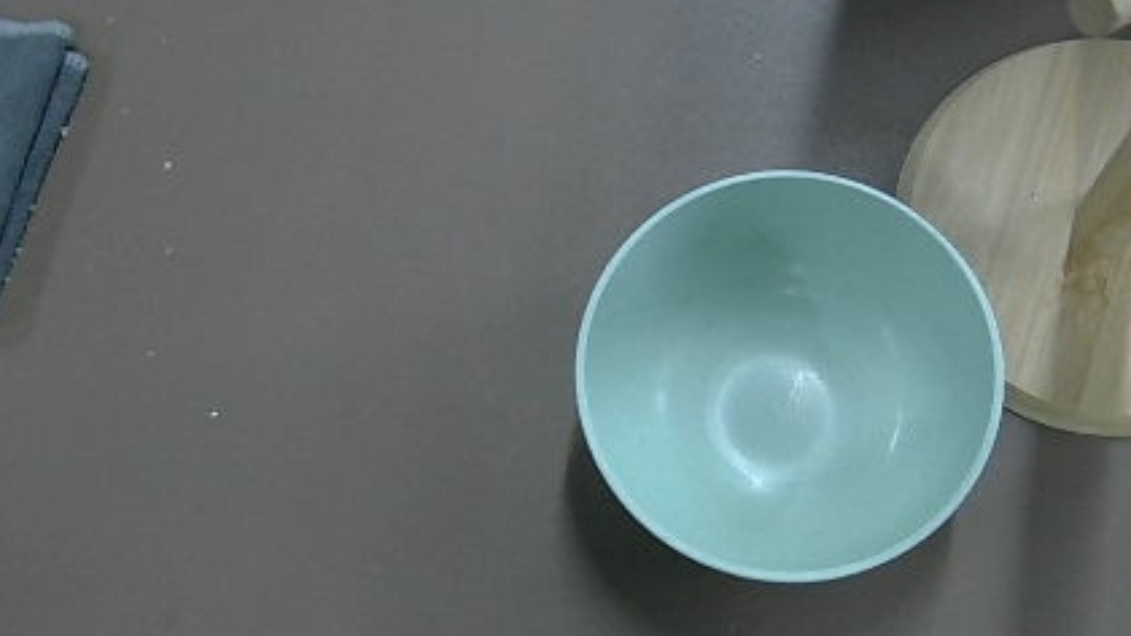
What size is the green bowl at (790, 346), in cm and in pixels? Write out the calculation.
Actual span ~ 13.4 cm
Edges: (577, 377), (1003, 377)
Apparent span = 1003 - 577 = 426 px
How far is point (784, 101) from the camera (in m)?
0.480
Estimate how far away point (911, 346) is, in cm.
42.3
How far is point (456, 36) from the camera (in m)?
0.493
